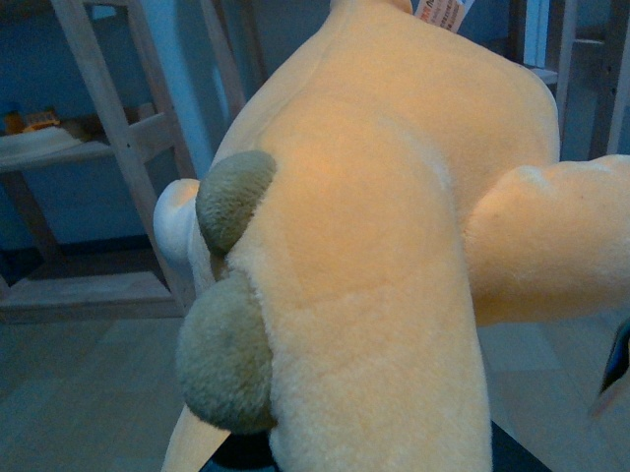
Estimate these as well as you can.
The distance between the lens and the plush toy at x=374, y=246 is 65 mm.
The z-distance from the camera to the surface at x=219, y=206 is 65 mm.
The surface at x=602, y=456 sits 635 mm from the camera.
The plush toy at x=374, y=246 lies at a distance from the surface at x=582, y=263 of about 65 mm.
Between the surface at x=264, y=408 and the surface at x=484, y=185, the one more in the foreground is the surface at x=264, y=408.
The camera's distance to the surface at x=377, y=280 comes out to 63 mm.
